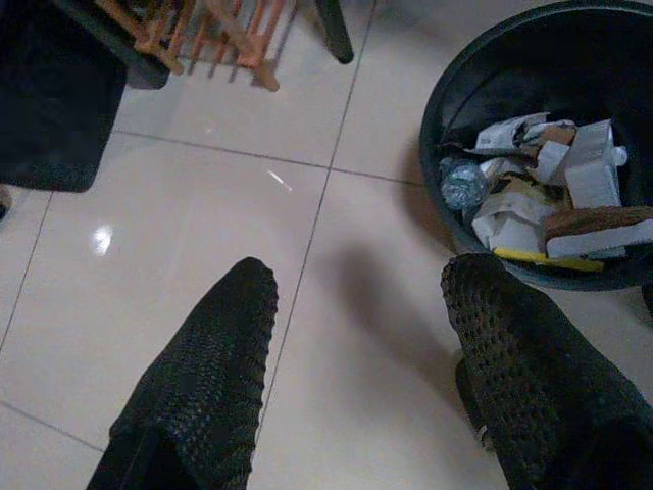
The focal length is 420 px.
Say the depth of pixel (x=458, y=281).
9.5 cm

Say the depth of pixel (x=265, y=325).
8.6 cm

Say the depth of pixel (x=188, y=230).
77.3 cm

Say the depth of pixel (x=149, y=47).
73.7 cm

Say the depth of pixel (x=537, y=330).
6.8 cm

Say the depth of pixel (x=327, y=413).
64.9 cm

